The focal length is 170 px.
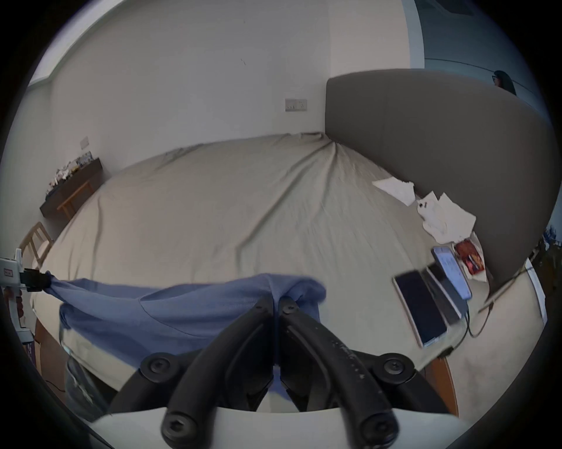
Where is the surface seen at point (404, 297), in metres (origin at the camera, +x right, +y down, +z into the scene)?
(0.225, 0.132, 0.229)

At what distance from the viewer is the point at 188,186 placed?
58.3cm

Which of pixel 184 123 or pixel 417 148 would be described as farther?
pixel 184 123

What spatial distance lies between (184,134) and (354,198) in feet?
4.46

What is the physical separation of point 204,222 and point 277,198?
220mm

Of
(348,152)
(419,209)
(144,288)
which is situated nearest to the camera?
(144,288)

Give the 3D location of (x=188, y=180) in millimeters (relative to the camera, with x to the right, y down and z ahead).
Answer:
(-396, -192, 628)

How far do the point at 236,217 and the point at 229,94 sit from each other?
1.14 metres

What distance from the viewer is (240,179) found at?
0.60 meters

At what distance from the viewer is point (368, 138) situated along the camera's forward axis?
0.71 m

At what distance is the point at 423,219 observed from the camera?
1.282ft

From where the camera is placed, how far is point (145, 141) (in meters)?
1.01

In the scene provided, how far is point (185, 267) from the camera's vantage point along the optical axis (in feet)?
0.99

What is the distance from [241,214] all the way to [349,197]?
326 mm

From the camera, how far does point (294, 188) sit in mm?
524

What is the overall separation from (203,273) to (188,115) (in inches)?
51.91

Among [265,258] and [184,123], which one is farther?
[184,123]

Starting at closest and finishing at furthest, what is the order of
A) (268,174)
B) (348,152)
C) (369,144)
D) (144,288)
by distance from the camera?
(144,288) → (268,174) → (369,144) → (348,152)

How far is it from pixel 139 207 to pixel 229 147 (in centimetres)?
71.4

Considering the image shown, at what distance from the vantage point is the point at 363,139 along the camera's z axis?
75.3 centimetres

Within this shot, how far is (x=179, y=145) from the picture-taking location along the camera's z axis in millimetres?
1130

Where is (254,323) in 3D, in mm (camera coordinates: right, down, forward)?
(-13, 48, 72)

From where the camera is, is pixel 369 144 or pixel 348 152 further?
pixel 348 152
